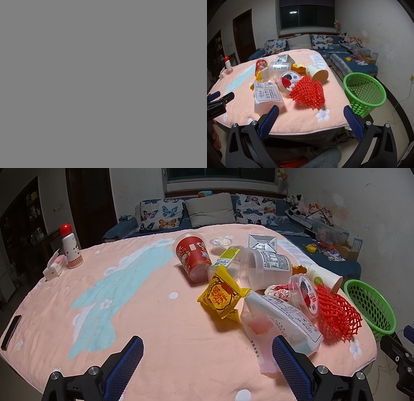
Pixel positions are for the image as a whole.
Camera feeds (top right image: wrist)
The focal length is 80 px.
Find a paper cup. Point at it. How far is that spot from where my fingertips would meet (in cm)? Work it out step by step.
Where the fingertips would meet: pixel (311, 105), depth ≈ 12.9 cm
Paper cup: pixel (317, 74), depth ≈ 28.6 cm
Ahead = object depth - fingertip depth = 28.6 - 12.9 = 15.7 cm
Right of the fingertips ≈ 2.3 cm
Down from the fingertips ≈ -7.0 cm
Distance = √(ahead² + right² + down²) = √(15.7² + 2.3² + (-7.0)²) = 17.3 cm
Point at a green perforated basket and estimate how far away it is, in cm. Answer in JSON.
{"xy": [364, 93], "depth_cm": 47.5}
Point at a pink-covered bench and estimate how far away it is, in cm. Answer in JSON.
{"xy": [297, 124], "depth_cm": 19.3}
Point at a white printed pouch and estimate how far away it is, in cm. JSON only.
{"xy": [267, 95], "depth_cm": 18.8}
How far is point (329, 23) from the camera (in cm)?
238.7
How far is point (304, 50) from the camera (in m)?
0.691
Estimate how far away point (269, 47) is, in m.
1.754
